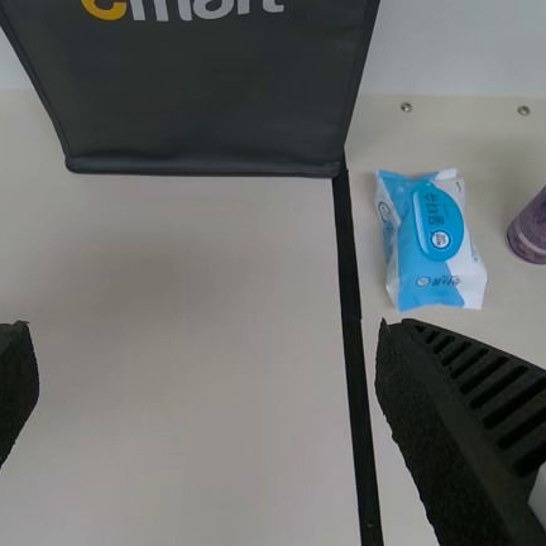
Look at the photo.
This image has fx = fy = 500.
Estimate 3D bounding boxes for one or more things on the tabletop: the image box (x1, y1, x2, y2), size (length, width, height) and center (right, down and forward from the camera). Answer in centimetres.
blue wet wipes pack: [375, 169, 487, 312], [13.5, 8.5, 5.8], [14.4, -3.1, 48.5] cm

